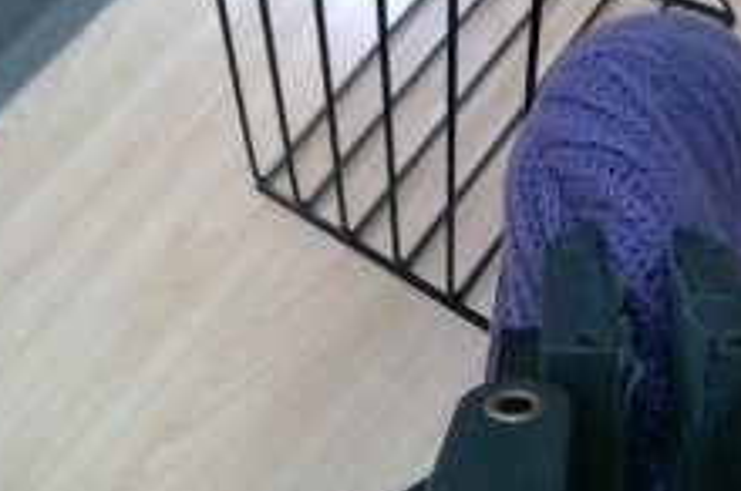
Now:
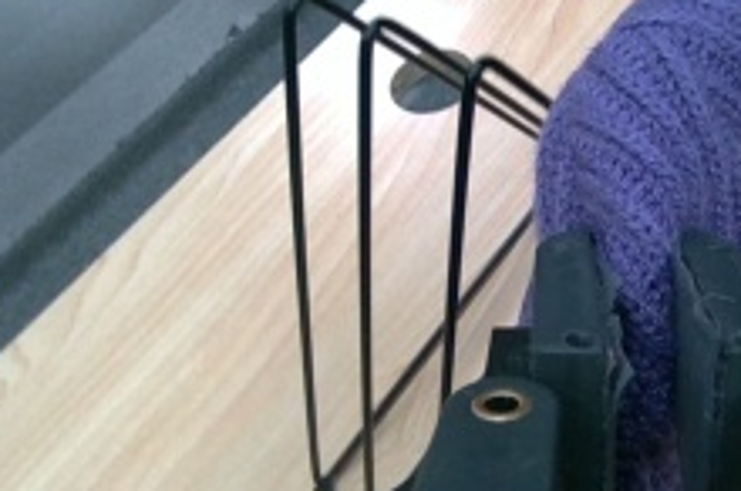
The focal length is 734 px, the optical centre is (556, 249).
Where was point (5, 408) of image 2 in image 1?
[7, 150]
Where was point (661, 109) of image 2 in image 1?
moved
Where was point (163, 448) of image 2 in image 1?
[135, 169]
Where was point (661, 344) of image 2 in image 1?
moved
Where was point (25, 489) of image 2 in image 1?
[27, 205]
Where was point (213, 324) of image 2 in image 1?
[175, 77]
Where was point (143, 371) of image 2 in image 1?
[118, 115]
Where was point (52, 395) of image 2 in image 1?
[45, 138]
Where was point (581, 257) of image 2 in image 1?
on the gripper
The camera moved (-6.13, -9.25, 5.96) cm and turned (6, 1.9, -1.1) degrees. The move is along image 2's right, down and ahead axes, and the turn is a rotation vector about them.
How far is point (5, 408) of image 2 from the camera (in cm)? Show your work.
Match in image 1: (7, 150)
Lens distortion: too large to triangulate
Depth: about 33.5 cm
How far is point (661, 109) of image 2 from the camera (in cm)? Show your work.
Match in image 1: it moved, so can't triangulate
Depth: about 10.0 cm
